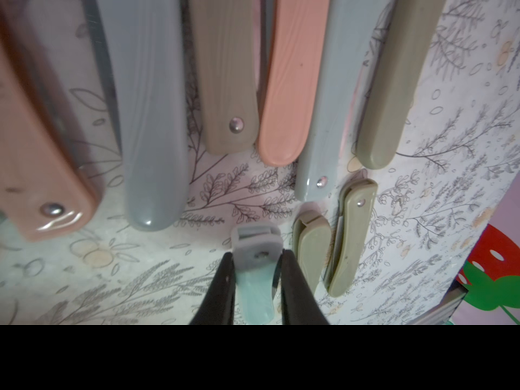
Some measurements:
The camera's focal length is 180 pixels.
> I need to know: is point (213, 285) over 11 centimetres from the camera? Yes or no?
no
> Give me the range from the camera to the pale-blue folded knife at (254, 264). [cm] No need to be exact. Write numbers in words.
eight centimetres
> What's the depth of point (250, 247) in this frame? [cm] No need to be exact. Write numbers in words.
eight centimetres
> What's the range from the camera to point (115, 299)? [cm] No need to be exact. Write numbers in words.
nine centimetres
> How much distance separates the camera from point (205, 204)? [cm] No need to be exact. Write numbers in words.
eight centimetres
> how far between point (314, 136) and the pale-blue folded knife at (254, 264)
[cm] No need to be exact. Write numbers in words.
six centimetres
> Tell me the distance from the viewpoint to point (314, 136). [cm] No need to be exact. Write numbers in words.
eight centimetres
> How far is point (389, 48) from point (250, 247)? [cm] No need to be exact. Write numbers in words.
ten centimetres
